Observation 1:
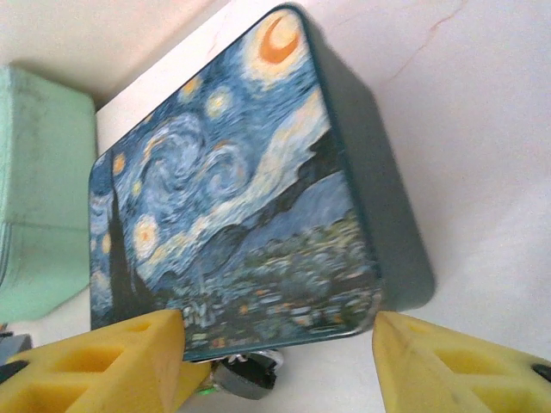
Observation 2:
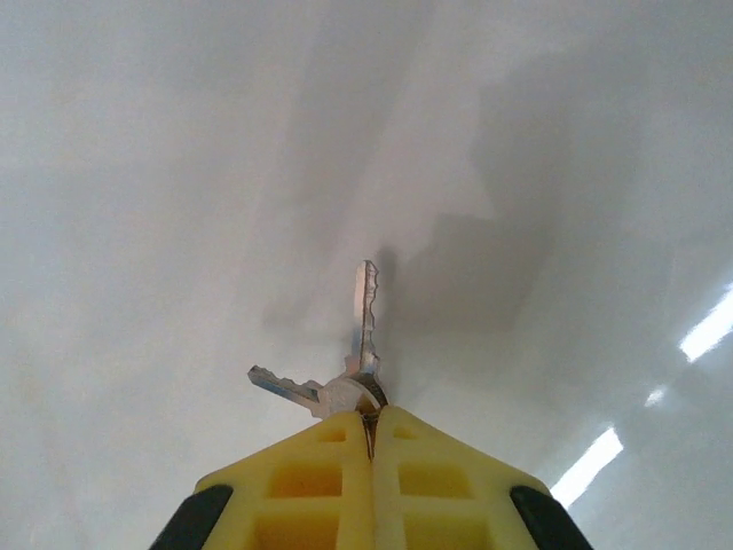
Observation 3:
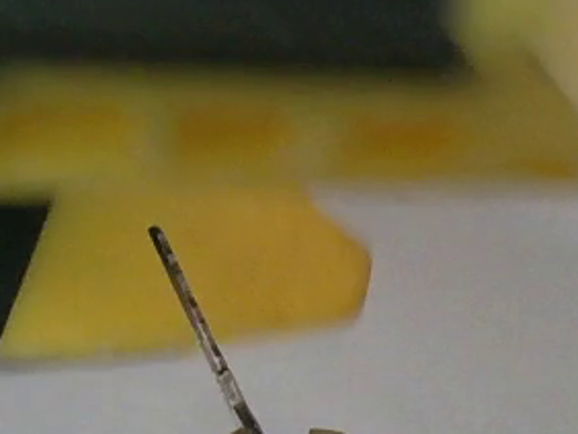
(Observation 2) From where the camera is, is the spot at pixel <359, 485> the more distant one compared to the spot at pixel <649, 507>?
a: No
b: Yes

a

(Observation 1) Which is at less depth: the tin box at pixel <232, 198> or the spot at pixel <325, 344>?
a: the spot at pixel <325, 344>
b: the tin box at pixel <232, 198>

b

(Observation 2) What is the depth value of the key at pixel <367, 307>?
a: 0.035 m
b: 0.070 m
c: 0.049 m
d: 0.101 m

d

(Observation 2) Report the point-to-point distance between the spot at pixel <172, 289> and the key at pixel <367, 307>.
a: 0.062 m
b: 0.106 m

a

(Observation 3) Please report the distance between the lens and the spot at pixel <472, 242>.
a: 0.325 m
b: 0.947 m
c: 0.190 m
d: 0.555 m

a

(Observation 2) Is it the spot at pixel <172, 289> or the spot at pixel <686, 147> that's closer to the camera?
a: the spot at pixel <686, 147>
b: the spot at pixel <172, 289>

a

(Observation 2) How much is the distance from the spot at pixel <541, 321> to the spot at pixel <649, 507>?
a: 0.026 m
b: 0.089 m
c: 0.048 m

c

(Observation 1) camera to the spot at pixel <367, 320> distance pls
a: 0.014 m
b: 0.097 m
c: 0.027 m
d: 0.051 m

b

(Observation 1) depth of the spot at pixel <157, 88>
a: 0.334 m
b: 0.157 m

a

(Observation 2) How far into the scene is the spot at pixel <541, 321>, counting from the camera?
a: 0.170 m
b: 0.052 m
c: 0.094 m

c

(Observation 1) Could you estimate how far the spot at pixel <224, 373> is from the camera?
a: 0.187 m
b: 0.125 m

a

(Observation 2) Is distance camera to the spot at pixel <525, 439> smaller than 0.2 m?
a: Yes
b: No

a

